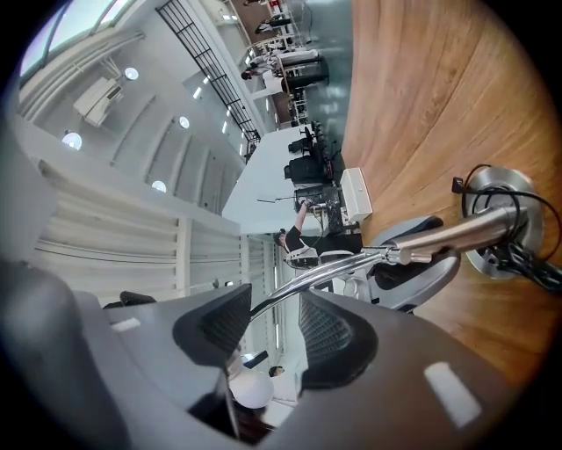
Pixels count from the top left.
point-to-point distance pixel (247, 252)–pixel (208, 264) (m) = 1.31
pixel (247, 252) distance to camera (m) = 3.49
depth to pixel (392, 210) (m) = 0.37
